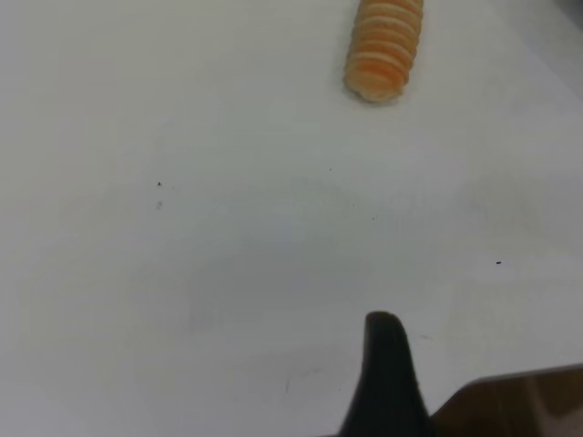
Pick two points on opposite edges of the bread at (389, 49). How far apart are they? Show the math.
True size ~ 6.0 cm
Edge pixels: (352, 42), (414, 54)
Apparent size = sqrt((414 - 352)**2 + (54 - 42)**2) = 63 px
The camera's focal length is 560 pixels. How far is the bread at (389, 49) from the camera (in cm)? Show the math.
Depth = focal length * true size / apparent size = 560 * 6.0 / 63 = 53.3 cm
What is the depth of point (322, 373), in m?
0.419
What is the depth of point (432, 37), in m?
0.572
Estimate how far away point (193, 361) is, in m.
0.426
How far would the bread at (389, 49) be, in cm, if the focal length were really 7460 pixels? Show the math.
Depth = focal length * true size / apparent size = 7460 * 6.0 / 63 = 710.5 cm
